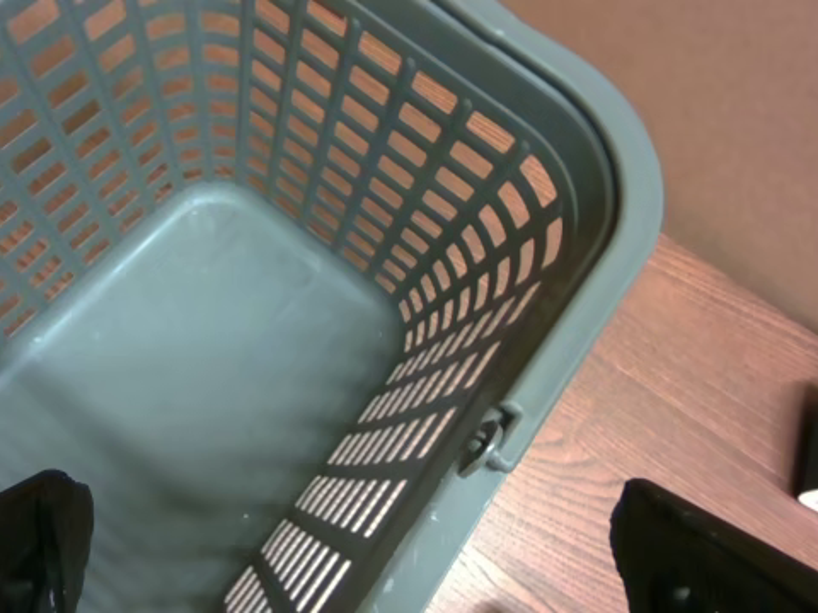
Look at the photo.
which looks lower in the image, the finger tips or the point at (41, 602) the point at (41, 602)
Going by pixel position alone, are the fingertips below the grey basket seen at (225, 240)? yep
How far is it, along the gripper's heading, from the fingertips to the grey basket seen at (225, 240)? roughly 15 inches
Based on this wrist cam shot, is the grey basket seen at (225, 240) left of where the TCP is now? yep
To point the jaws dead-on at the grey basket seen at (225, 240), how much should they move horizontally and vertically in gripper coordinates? left: 4 inches; down: 3 inches
